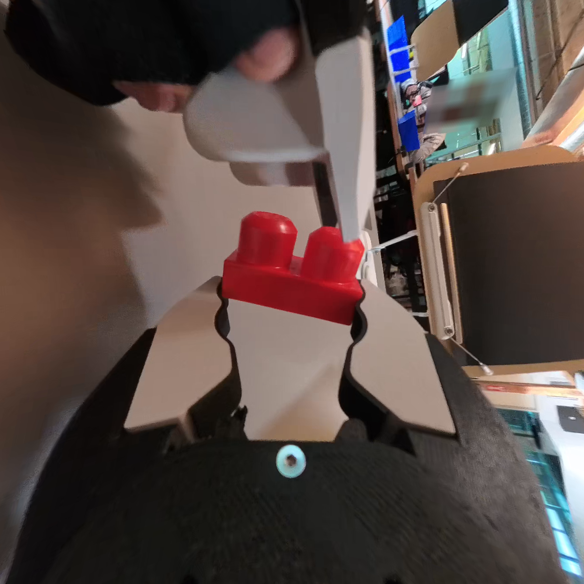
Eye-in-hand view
1. What's the z-distance of the surface at (x=395, y=296) from the camera?
[A] 840.4 centimeters
[B] 147.0 centimeters
[C] 470.0 centimeters
[D] 262.8 centimeters
C
2. Between the surface at (x=372, y=156) and the surface at (x=310, y=407), which is further from where the shot was taken?
[A] the surface at (x=372, y=156)
[B] the surface at (x=310, y=407)
B
3. If I'm looking through this camera, how far away is the surface at (x=577, y=482)?
[A] 296.2 centimeters
[B] 458.7 centimeters
[C] 1099.8 centimeters
[D] 710.3 centimeters
B
